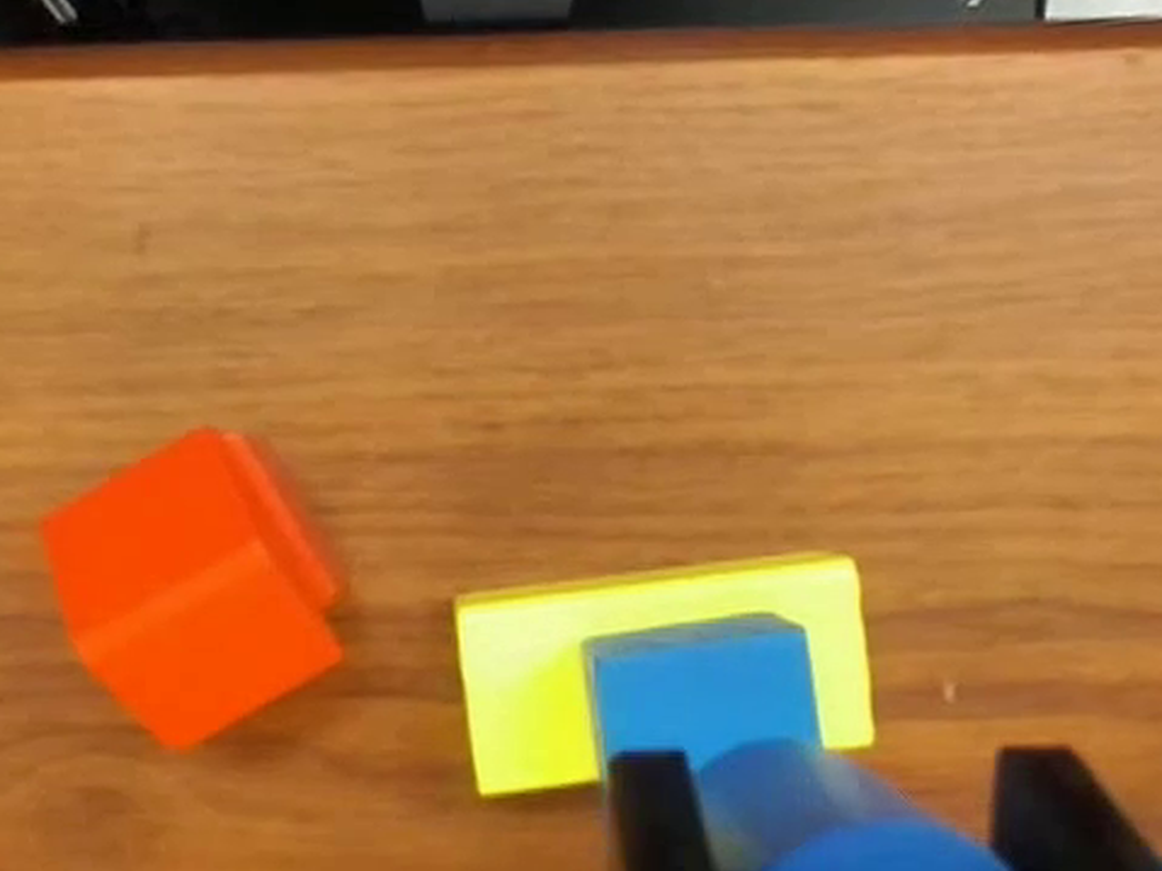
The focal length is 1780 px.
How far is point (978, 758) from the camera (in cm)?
30.7
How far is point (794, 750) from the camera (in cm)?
20.8
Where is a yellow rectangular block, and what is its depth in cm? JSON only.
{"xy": [530, 627], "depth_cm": 27.2}
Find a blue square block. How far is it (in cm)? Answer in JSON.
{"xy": [702, 687], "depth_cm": 24.5}
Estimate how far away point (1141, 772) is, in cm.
30.9
